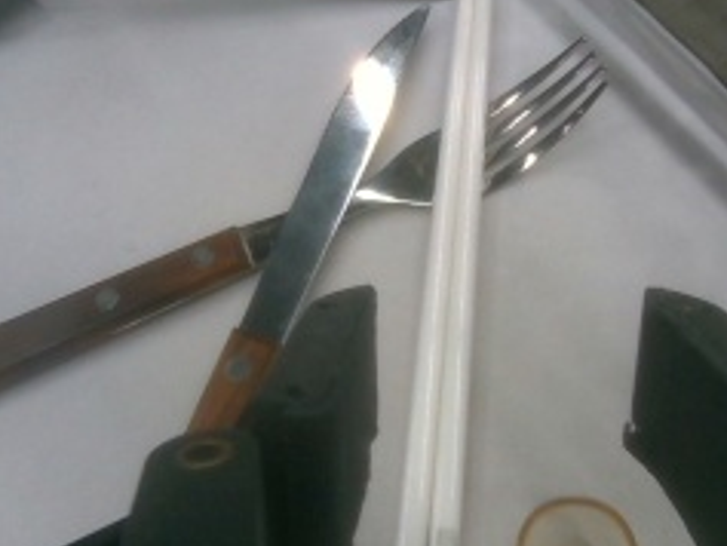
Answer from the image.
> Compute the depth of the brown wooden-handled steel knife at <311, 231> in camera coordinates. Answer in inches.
~7.1 inches.
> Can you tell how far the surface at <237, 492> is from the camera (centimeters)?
~6.4 centimeters.
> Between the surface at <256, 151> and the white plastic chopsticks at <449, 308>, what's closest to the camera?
The white plastic chopsticks at <449, 308>.
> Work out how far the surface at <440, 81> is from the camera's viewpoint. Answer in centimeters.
~19.6 centimeters.
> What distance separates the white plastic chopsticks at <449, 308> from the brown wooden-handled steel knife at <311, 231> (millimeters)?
~42 millimeters.
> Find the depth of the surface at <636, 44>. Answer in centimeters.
~18.7 centimeters.
